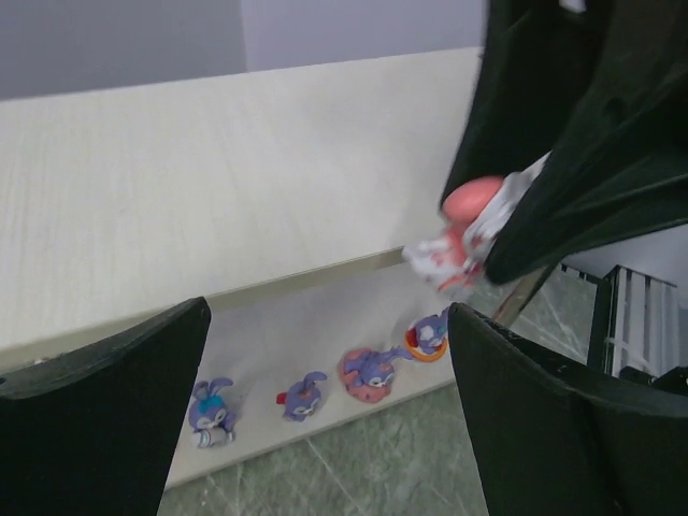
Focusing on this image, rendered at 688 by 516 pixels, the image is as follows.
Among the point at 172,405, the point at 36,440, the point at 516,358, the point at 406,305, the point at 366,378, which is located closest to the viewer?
the point at 36,440

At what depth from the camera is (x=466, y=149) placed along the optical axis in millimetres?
179

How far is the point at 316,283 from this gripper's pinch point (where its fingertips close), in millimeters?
75

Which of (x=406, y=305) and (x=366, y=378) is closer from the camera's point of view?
(x=366, y=378)

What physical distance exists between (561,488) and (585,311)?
65.6cm

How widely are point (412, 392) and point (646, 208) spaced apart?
36.5 cm

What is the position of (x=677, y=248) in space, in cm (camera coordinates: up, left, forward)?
(1.8, -50.9, 63.2)

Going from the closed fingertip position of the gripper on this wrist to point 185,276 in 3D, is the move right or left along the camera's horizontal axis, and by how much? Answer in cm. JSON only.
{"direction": "left", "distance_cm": 7.1}

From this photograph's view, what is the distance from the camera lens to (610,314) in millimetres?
638

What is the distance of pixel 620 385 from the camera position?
78mm

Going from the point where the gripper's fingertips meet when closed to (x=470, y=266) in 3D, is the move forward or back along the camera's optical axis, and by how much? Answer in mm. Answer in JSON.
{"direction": "forward", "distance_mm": 30}

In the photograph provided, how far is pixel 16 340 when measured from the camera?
17.9 centimetres

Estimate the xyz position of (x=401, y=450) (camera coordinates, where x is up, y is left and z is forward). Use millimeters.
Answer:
(-224, -69, 493)

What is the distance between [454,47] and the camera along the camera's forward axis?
572mm

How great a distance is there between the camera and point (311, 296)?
54.0 cm

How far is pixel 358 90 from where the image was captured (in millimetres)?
323

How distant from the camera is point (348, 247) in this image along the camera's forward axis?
0.741 feet

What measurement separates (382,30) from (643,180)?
55.5 centimetres

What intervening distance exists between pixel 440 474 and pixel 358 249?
0.374 metres

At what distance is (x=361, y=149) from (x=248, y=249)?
10.9 centimetres

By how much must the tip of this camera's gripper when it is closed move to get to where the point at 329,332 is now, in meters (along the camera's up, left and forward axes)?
(-0.069, 0.010, 0.361)

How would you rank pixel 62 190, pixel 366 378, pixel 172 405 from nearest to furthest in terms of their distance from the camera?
1. pixel 172 405
2. pixel 62 190
3. pixel 366 378

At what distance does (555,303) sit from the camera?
642mm

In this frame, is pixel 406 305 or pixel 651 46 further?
pixel 406 305

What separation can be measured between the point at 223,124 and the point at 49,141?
0.349ft

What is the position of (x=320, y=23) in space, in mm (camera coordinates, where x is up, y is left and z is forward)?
(358, 33, 630)

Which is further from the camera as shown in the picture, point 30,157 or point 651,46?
point 30,157
